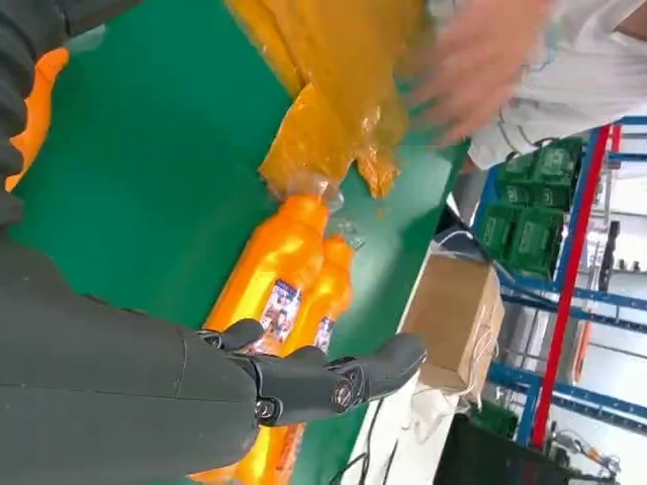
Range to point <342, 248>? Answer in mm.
Its depth is about 495 millimetres.
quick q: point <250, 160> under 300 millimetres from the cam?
no
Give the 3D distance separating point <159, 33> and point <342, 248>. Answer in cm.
The distance is about 27.5 centimetres.
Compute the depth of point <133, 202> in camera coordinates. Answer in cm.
33.5 centimetres.
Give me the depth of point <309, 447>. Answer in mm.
611 millimetres, roughly.
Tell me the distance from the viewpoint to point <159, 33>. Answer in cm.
The camera is 33.2 centimetres from point <159, 33>.
